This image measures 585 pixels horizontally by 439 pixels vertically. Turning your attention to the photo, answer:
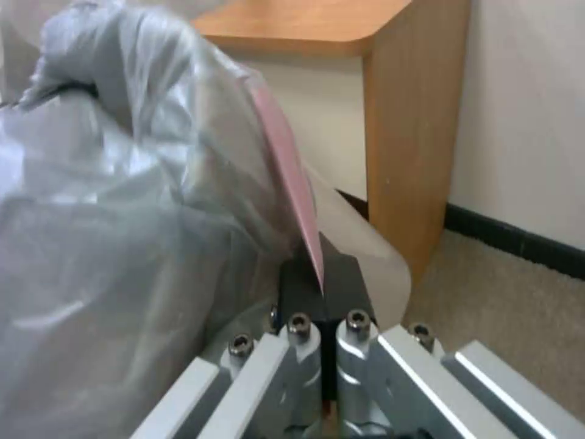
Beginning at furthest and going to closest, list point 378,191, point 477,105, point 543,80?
point 477,105, point 543,80, point 378,191

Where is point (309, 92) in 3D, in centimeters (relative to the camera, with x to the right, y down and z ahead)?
(2.0, -12.2, 38.1)

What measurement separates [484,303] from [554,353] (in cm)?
11.6

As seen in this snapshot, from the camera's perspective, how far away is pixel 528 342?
528 millimetres

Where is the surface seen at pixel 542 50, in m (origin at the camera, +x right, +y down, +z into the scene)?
(0.394, -0.201, 0.467)

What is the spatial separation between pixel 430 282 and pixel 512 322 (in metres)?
0.152

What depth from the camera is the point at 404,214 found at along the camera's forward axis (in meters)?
0.501

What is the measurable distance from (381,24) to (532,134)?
0.405m

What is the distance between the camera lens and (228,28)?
0.416 m

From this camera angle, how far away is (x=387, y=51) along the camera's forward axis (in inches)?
12.72

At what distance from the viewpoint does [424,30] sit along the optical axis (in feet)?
1.262

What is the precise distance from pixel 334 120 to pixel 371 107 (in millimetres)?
54

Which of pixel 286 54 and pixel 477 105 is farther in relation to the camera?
pixel 477 105

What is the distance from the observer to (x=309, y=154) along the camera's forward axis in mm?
432

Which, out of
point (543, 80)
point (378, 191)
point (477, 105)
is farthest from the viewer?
point (477, 105)

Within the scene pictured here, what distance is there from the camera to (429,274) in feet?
2.151

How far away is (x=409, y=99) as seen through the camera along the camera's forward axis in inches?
15.74

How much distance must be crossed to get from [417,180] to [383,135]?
7.00 inches

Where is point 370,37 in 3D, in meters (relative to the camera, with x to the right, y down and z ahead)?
(0.076, -0.135, 0.294)

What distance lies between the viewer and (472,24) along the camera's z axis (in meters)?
0.512

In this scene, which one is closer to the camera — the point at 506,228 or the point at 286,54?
the point at 286,54

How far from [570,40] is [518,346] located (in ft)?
1.254

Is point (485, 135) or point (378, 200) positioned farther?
point (485, 135)
